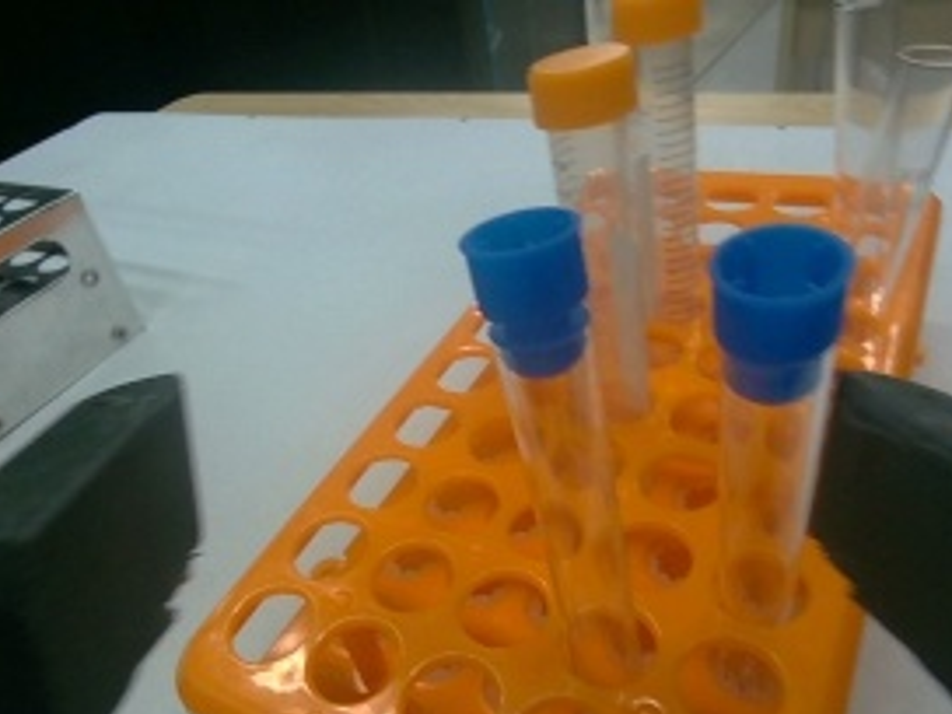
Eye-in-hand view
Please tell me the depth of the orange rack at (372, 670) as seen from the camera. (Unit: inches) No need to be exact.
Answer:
That's 6 in.
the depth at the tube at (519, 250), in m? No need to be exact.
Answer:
Its depth is about 0.08 m.
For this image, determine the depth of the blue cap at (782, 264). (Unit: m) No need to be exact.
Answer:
0.09 m from the camera.
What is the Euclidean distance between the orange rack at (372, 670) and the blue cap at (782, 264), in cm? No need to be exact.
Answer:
11 cm
